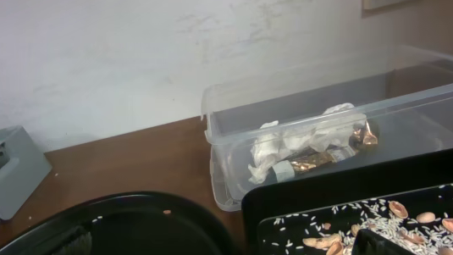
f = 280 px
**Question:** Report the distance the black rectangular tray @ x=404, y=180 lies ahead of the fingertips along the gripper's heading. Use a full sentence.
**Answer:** Projected onto the approach axis, the distance from the fingertips to the black rectangular tray @ x=404, y=180 comes to 18.6 cm.

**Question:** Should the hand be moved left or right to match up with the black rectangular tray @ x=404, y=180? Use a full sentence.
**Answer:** To center on the black rectangular tray @ x=404, y=180, the arm must translate right.

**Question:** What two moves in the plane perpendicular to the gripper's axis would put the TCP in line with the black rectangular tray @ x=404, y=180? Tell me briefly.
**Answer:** Move 20.2 cm right and 9.3 cm down.

